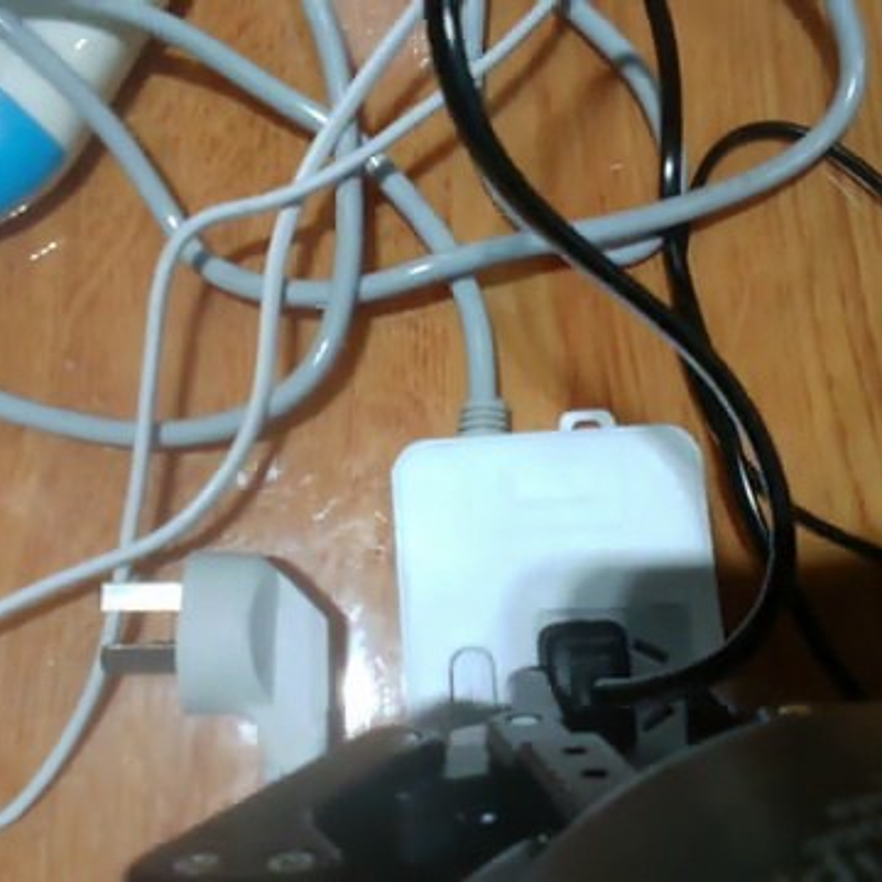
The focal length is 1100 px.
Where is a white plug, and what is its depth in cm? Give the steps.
Location: (253, 665)
Endpoints: (179, 696), (304, 598)
Size in the image = sqrt((304 - 179)^2 + (696 - 598)^2) = 159 px
Physical size: about 3.4 cm
Depth = focal length * physical size / size in the image = 1100 * 3.4 / 159 = 23.5 cm
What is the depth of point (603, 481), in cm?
22.0
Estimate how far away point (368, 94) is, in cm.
26.7
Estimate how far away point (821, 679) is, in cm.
26.5
